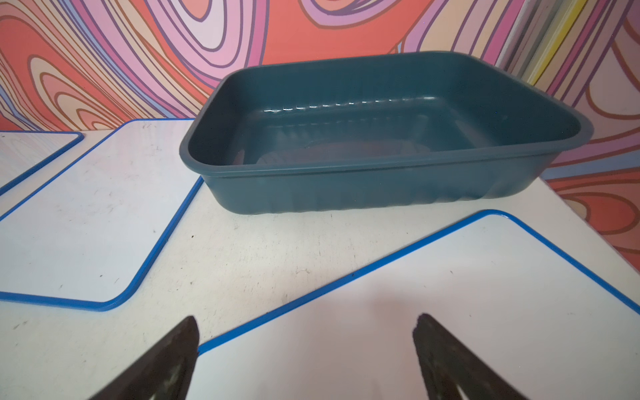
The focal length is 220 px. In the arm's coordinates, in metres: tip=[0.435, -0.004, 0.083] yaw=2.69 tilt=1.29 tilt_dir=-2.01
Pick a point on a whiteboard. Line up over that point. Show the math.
Whiteboard: pixel (538, 317)
Going straight down, the gripper lands at: (314, 373)
Offset right in the image ≈ 0.158 m
Offset up in the image ≈ 0.030 m
Image right, in the arm's axes = (cos(yaw), sin(yaw)) = (cos(2.69), sin(2.69)) = (-0.900, 0.436)
Image up, in the arm's axes = (-sin(yaw), cos(yaw)) = (-0.436, -0.900)
Move = offset right · image right + offset up · image up = 0.158 · (-0.900, 0.436) + 0.030 · (-0.436, -0.900) = (-0.155, 0.042) m
Goal = tip + move = (0.435, -0.004) + (-0.155, 0.042) = (0.280, 0.038) m
Length of the move = √((-0.155)² + 0.042²) = 0.161 m
Lined up to begin with (within 0.02 m)? 0.161 ≥ 0.02, so no
